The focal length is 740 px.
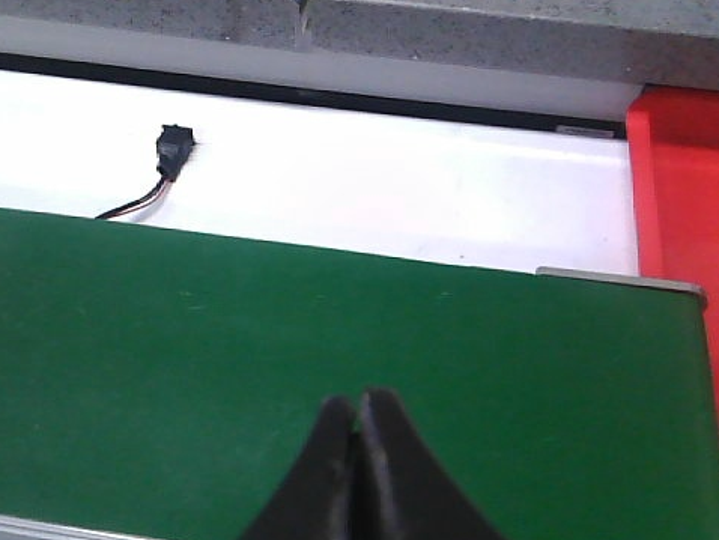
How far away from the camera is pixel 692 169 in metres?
0.493

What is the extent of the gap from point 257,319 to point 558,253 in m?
0.203

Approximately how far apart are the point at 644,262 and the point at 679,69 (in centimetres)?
12.8

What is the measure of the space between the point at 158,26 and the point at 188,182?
0.104 m

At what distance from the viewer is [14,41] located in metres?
0.534

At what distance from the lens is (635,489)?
299mm

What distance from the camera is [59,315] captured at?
34.3 cm

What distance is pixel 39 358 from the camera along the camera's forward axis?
1.082 ft

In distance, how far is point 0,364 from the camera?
1.075 feet

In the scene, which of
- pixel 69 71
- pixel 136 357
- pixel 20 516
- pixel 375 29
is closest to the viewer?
pixel 20 516

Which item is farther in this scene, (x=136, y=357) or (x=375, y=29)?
(x=375, y=29)

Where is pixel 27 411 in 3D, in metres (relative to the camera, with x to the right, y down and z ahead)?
(-0.140, 0.060, 0.315)

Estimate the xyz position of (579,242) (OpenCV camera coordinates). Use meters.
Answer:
(0.135, -0.017, 0.457)

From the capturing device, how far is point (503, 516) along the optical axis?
293 mm

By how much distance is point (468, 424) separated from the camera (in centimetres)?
31.4

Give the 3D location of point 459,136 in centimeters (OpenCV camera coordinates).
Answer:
(6.9, -9.3, 51.2)

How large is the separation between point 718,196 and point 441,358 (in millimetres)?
260

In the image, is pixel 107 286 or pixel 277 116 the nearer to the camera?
pixel 107 286

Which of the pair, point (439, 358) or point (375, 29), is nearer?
point (439, 358)

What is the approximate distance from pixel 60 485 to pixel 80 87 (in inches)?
13.22

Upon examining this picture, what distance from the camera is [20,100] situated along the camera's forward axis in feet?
1.738

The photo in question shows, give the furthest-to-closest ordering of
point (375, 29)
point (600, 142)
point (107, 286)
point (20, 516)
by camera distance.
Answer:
point (600, 142) > point (375, 29) > point (107, 286) > point (20, 516)

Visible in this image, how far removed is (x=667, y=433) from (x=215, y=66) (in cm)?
37.8
